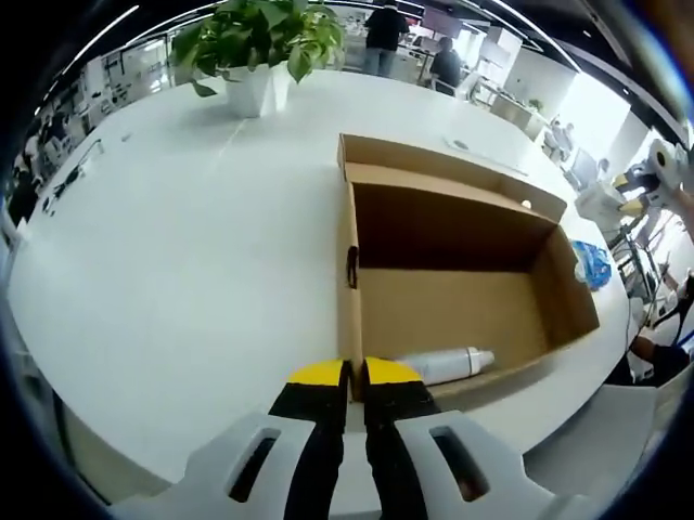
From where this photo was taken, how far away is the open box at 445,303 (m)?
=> Roughly 0.224m.
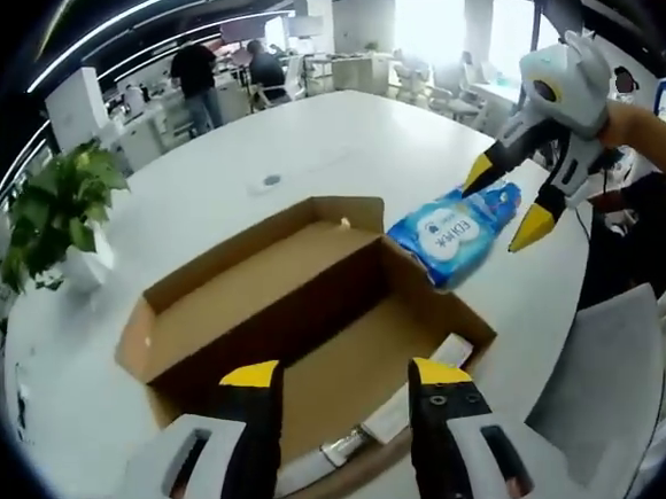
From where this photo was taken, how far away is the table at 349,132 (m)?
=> Roughly 0.641m.
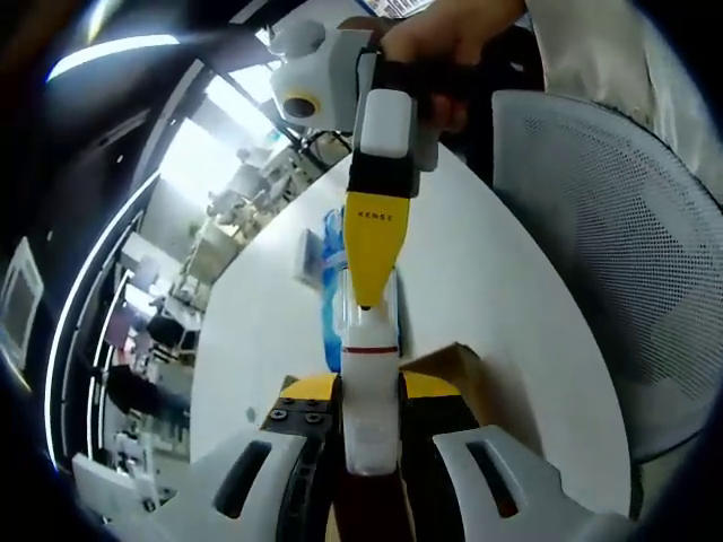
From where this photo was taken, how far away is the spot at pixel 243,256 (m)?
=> Roughly 0.904m.
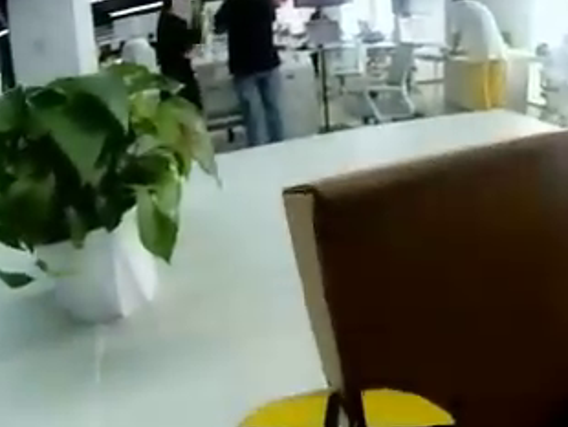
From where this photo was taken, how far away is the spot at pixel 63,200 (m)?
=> Roughly 0.335m.
